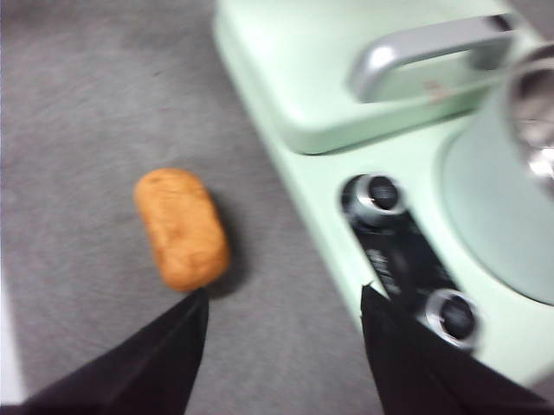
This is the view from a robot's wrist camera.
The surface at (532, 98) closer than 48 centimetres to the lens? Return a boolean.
True
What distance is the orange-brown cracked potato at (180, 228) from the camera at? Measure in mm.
Maybe 258 millimetres.
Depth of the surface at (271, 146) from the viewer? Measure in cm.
Somewhere near 30.4 centimetres.
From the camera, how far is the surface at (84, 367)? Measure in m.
Somewhere near 0.078 metres.
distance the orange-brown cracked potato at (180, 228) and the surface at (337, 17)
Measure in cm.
They're about 20.3 centimetres apart.
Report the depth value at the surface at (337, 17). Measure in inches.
Looks like 12.1 inches.
